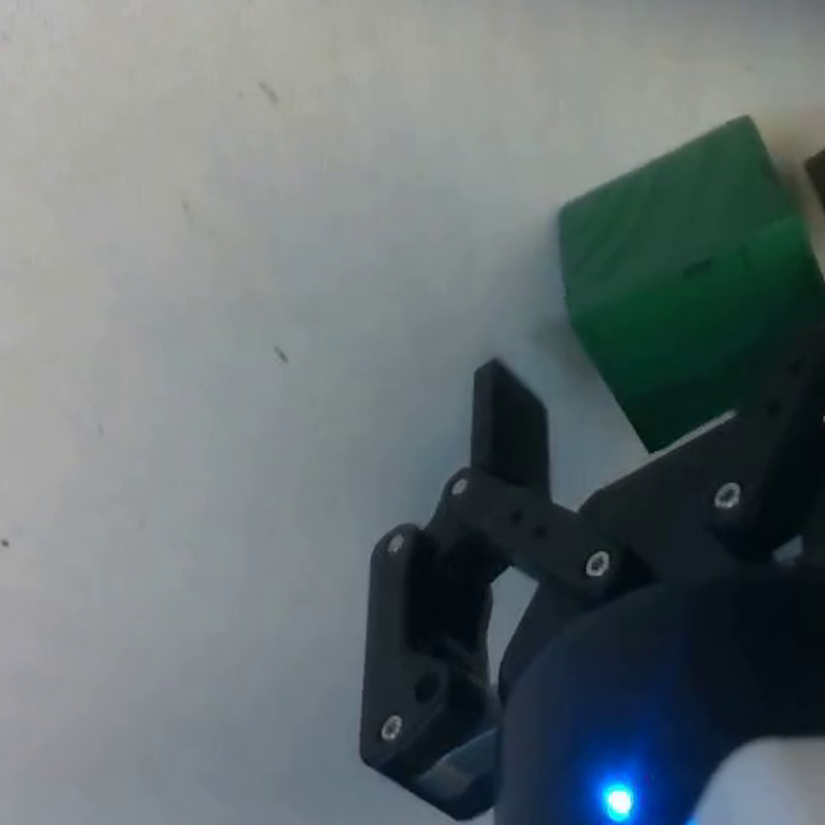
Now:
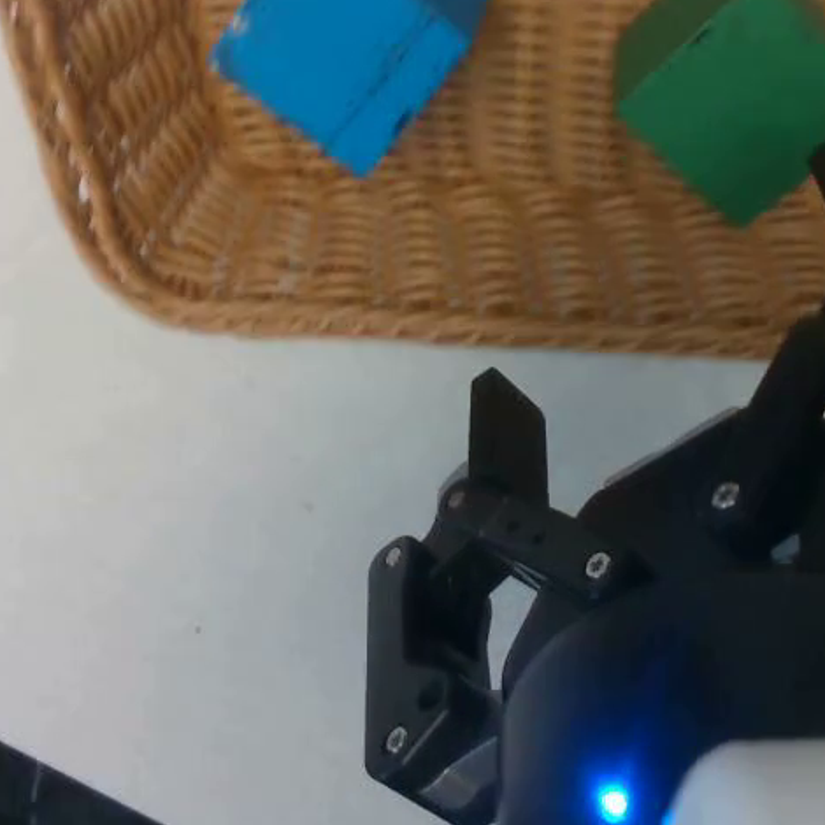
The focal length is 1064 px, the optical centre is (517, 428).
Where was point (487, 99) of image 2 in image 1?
out of view
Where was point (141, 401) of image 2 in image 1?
[46, 77]
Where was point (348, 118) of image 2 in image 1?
out of view
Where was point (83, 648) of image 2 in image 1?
out of view
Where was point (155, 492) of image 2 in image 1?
[12, 271]
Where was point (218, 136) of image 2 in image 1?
out of view
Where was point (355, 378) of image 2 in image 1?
[463, 127]
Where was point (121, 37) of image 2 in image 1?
out of view
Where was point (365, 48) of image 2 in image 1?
out of view
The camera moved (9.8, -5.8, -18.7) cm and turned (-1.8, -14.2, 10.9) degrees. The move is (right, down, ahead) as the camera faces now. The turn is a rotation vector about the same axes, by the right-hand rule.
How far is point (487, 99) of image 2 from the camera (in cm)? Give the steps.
Match in image 1: out of view, so can't triangulate
Depth ≈ 33.0 cm
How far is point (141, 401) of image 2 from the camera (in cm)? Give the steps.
Match in image 1: (46, 77)
Lens distortion: small
Without the rotation = (46, 77) rotated by (1.8, 14.2, -10.9) degrees = (276, 134)
Shift in y = 134 - 401 = -267 px
Pixels from centre = 134 - 428 = -294 px
Depth = (focal length · move down - pixels from centre · move ahead) / shift = (1064 · (-5.8) - (-294) · (-18.7)) / (-267) = (-6171.2 - 5497.8) / (-267) = -11669 / (-267) = 43.7 cm
